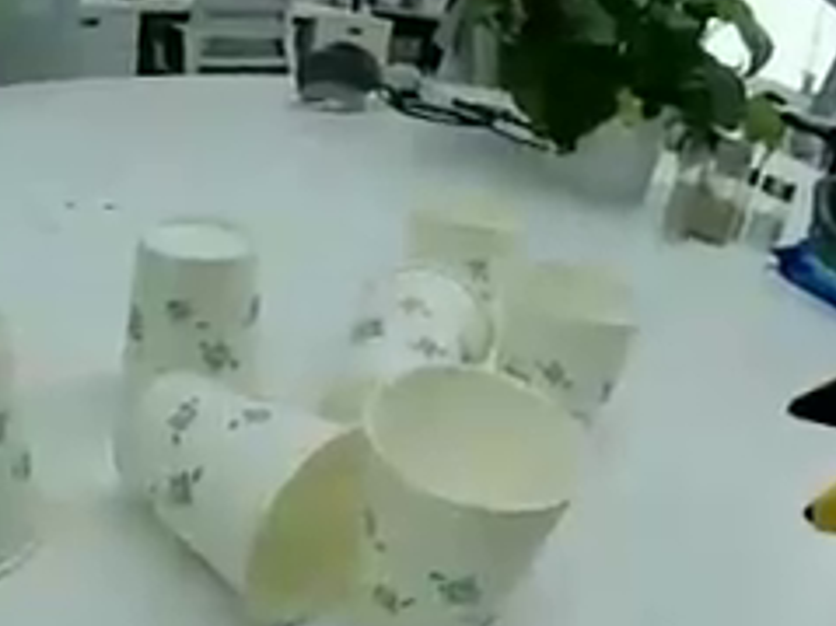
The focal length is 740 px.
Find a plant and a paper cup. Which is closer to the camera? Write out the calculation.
Plant: pixel (603, 36), depth ~ 66.3 cm
Paper cup: pixel (473, 456), depth ~ 24.5 cm
Compare the depths: 24.5 < 66.3
Closer to the camera: paper cup
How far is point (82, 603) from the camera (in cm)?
24.5
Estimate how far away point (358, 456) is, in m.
0.227
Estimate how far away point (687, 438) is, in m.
0.383
